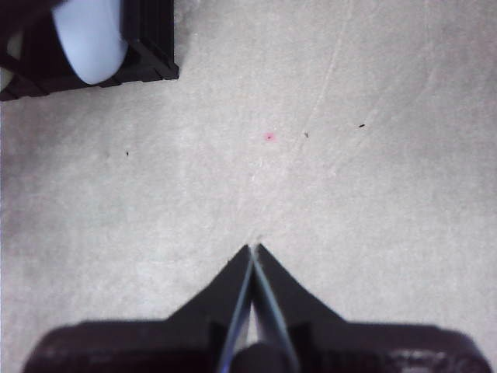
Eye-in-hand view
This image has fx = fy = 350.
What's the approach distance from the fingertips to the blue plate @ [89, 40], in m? 0.173 m
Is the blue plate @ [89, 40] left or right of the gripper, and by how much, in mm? Left: 124 mm
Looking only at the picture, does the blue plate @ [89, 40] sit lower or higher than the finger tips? Higher
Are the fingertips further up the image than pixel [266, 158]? No
